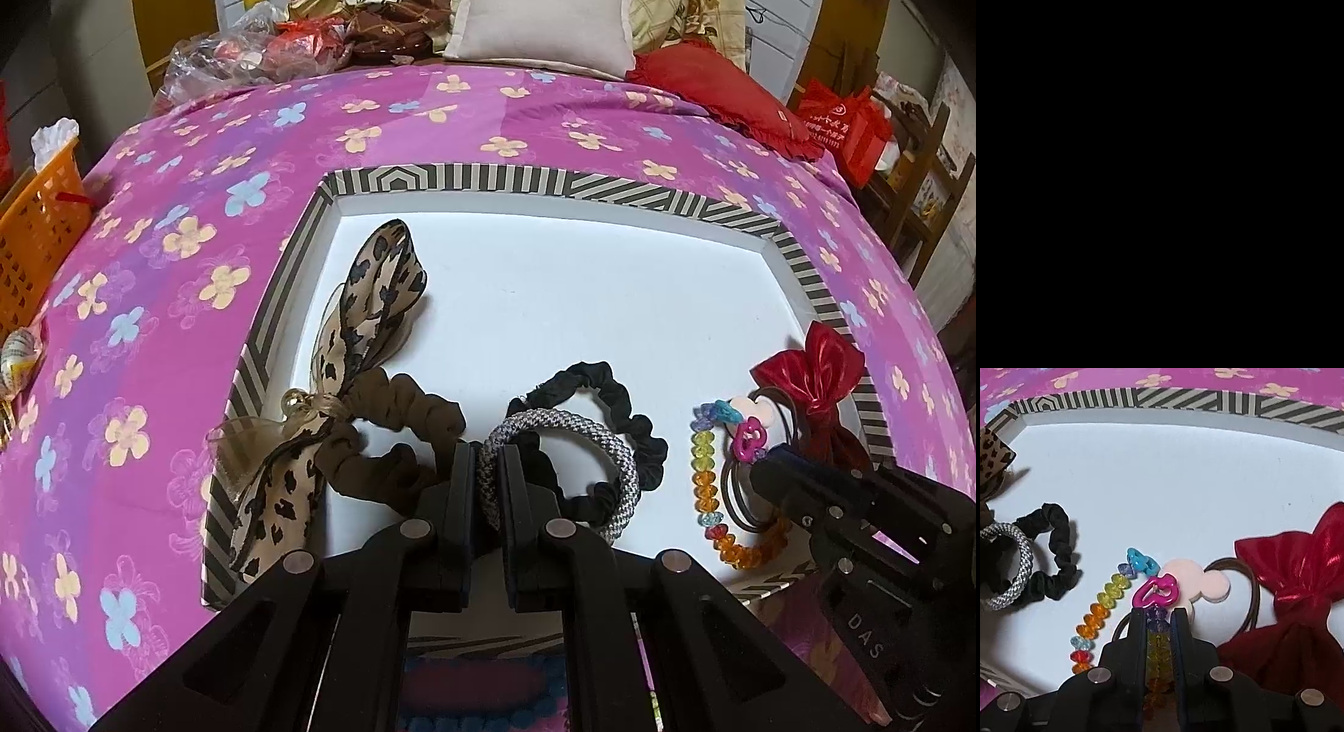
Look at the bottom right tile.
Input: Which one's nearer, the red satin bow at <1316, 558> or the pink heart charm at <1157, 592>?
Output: red satin bow
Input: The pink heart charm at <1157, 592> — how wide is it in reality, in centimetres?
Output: 1.5
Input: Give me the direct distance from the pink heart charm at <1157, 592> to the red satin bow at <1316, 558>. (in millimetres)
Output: 79
